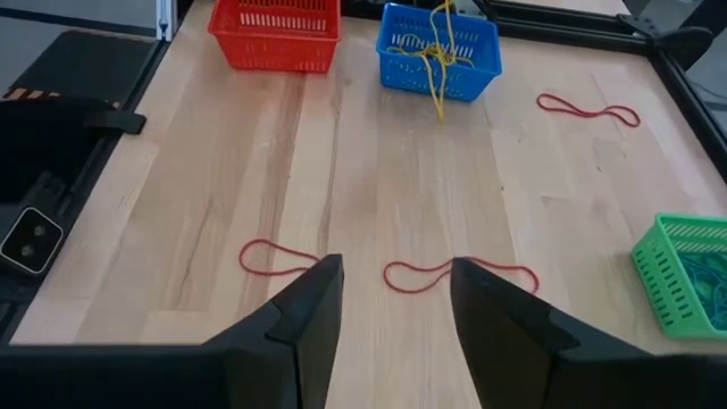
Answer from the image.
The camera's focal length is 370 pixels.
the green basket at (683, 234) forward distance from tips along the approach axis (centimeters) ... 23.5
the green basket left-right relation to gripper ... right
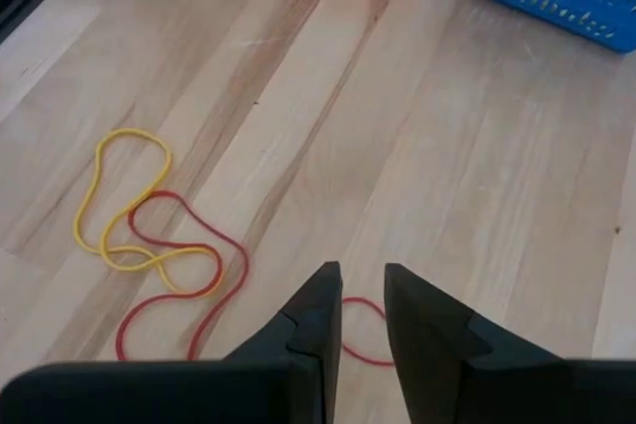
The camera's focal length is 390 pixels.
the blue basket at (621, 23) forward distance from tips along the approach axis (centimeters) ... 18.3
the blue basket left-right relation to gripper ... right
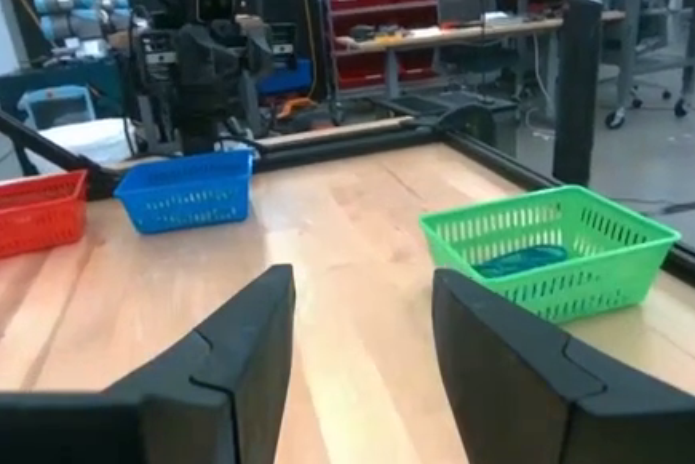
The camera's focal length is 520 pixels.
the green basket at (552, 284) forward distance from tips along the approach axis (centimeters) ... 20.0
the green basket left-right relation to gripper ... right
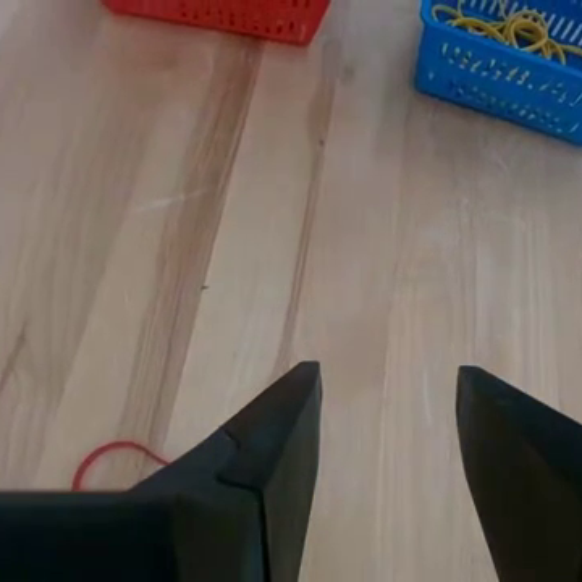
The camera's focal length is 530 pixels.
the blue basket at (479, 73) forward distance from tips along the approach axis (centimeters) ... 23.3
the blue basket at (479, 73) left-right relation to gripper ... right
